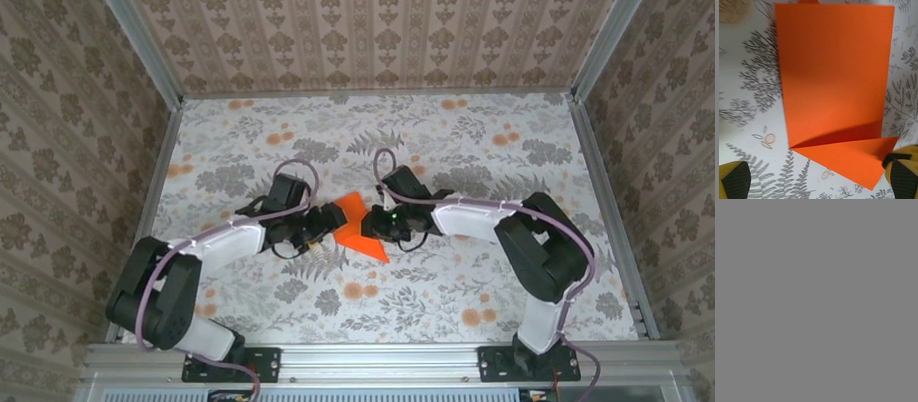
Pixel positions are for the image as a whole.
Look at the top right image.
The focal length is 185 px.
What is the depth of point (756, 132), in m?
0.123
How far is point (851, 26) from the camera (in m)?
0.137
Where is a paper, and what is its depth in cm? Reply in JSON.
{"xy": [834, 73], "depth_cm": 14.3}
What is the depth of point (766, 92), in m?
0.121
